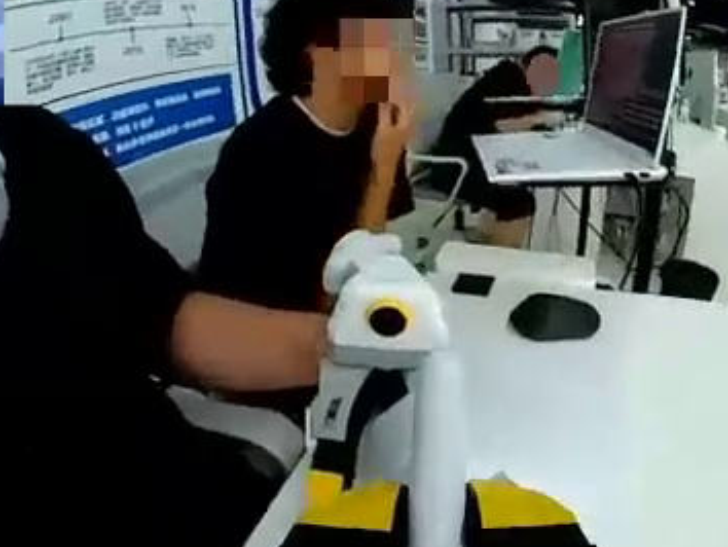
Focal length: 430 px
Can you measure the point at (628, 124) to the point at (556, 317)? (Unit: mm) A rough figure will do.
385 millimetres
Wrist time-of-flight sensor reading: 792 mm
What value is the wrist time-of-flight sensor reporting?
792 mm
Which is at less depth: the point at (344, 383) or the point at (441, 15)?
the point at (344, 383)
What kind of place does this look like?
An office or lab workspace
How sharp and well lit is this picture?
The scene is brightly lit, but the image is rather soft and blurry, with the faces obscured.
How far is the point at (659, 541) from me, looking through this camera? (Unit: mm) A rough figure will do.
200 millimetres
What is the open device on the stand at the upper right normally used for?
Computing, such as typing or coding
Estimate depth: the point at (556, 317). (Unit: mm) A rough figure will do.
435 millimetres
